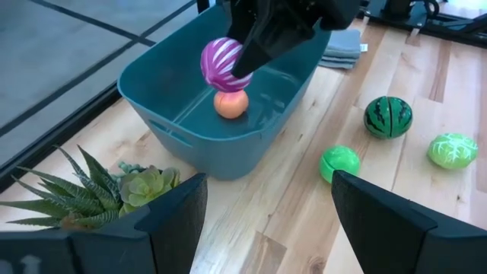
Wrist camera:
horizontal and vertical fingertip correction for the potted succulent:
14.0 centimetres left, then 6.0 centimetres down
gripper tip distance to the teal tub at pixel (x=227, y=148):
14.0 centimetres
lateral correction for the peach:
3.4 centimetres left
remaining gripper advance to the potted succulent:
9.1 centimetres
